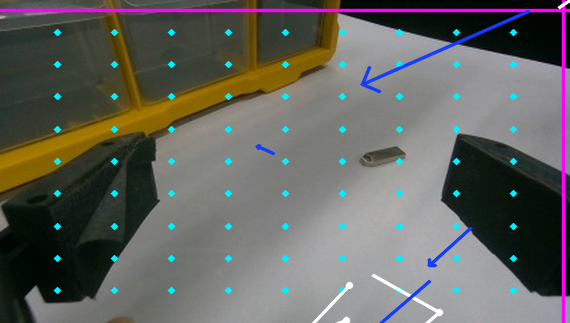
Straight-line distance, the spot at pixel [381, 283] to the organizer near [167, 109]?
7.8 in
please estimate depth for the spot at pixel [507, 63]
17.2 in
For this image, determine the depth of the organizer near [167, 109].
9.2 in
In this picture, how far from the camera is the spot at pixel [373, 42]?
19.3 in
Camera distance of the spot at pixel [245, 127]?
10.4 in
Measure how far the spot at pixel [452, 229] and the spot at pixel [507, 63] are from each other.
15.4 in
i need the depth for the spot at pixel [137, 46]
8.0 in
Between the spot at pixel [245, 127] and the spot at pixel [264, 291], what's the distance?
6.1 in
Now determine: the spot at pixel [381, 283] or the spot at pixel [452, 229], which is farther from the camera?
the spot at pixel [452, 229]
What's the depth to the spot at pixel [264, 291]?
5.8 in
